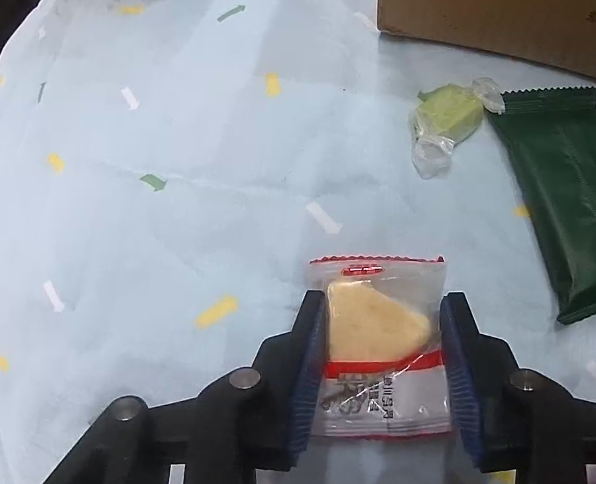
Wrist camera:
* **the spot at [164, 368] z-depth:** 13.1 cm
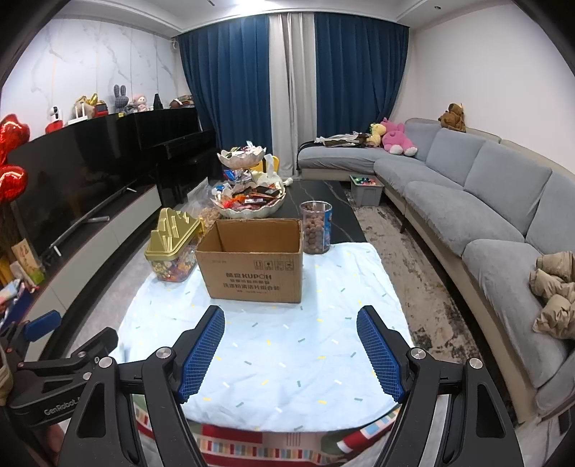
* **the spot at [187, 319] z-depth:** 47.4 cm
